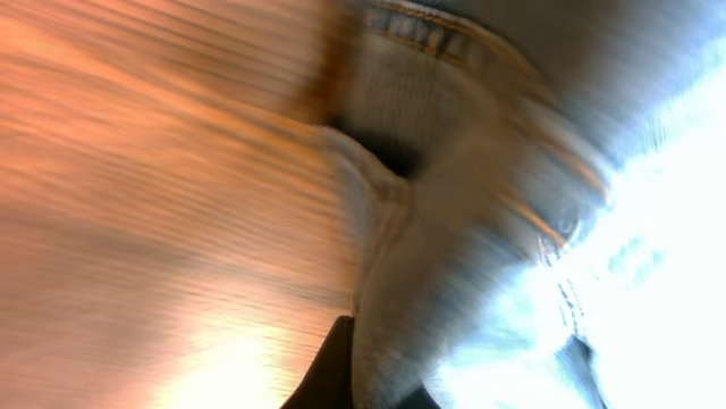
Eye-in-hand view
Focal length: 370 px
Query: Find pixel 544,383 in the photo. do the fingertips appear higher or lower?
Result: Higher.
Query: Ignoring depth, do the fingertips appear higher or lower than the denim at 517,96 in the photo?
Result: Lower.
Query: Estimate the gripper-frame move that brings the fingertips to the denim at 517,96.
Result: Right by 3.2 in, up by 1.5 in, forward by 5.1 in.
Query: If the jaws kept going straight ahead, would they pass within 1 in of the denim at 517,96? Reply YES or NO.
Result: NO.
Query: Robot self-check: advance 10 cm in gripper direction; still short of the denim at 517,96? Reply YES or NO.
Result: YES.
